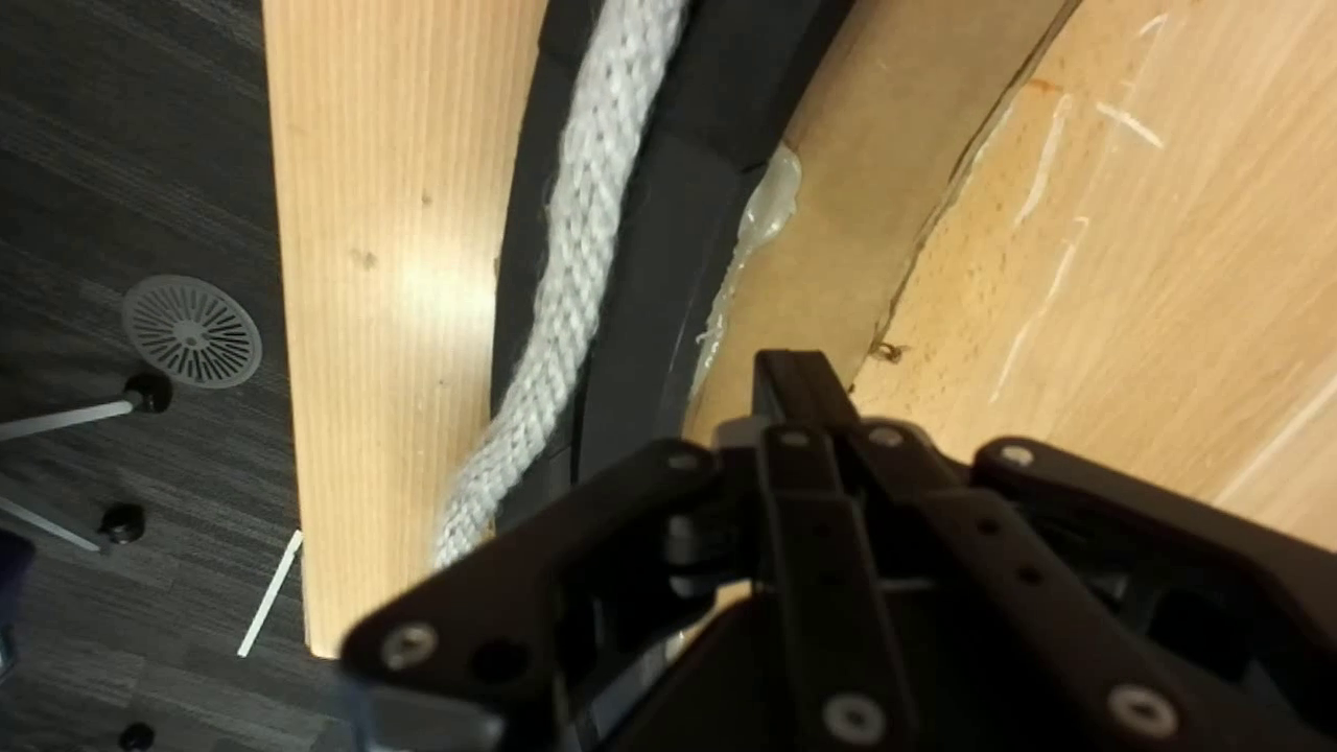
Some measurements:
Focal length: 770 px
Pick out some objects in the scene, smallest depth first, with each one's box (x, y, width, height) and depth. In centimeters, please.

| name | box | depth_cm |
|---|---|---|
| white braided rope | [435, 0, 252, 568] | 16.8 |
| white strip | [0, 399, 134, 42] | 134.5 |
| round gray floor vent | [122, 276, 140, 113] | 134.9 |
| chair caster wheel | [124, 373, 49, 41] | 141.1 |
| chair caster wheel | [98, 504, 47, 41] | 158.2 |

